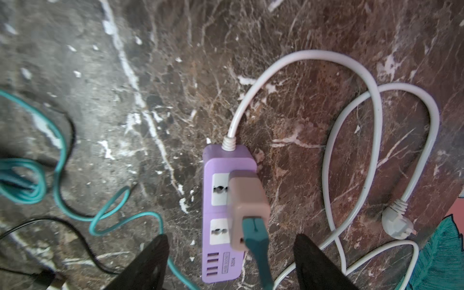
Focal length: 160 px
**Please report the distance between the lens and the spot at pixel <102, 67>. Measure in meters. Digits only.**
0.129

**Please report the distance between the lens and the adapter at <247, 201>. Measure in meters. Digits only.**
0.111

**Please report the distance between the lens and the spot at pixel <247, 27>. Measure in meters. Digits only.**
0.136

